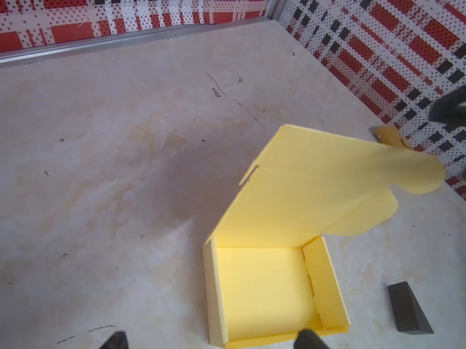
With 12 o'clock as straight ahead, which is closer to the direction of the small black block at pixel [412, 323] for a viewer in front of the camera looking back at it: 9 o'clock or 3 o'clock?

9 o'clock

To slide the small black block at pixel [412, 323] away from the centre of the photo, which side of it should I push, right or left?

left

